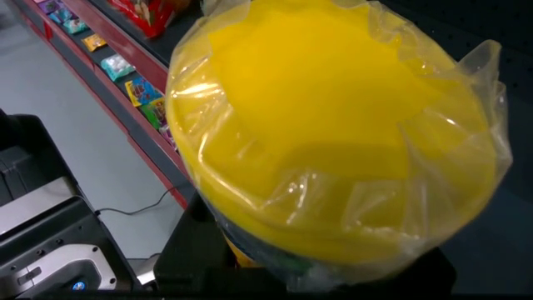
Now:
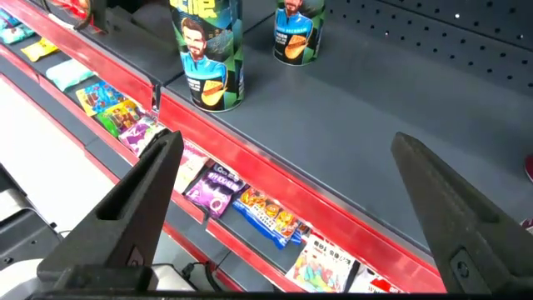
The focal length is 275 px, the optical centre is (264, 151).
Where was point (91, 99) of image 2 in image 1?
[137, 91]
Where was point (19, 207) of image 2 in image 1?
[71, 194]
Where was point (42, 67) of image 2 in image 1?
[98, 57]
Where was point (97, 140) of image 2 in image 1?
[139, 128]
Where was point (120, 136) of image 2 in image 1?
[160, 128]
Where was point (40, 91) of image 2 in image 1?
[94, 78]
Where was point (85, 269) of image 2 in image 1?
on the gripper
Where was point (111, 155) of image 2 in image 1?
[151, 143]
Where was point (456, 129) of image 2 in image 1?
[512, 169]
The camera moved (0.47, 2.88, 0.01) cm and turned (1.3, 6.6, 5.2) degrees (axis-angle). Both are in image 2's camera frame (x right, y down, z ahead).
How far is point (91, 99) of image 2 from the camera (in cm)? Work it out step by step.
In image 1: (137, 91)
Lens distortion: small
Without the rotation = (137, 91) rotated by (-1.3, -6.6, -5.2) degrees = (92, 108)
Disparity in y = 108 − 99 = 9 px, too small to triangulate
Depth by eye ≈ 87.6 cm
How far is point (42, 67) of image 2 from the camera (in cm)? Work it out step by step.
In image 1: (98, 57)
Lens distortion: small
Without the rotation = (98, 57) rotated by (-1.3, -6.6, -5.2) degrees = (44, 74)
Disparity in y = 74 − 67 = 7 px, too small to triangulate
Depth by eye ≈ 99.5 cm
